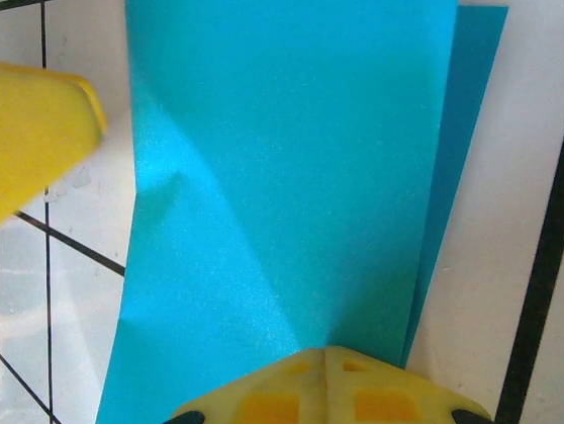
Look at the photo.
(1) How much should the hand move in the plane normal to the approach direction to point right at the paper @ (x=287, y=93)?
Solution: Shift 0.9 cm to the left and 5.8 cm up.
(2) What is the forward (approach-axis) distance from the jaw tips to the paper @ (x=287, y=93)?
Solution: 2.3 cm more.
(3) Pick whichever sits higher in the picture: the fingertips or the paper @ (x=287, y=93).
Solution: In the picture, the paper @ (x=287, y=93) appears higher than the fingertips.
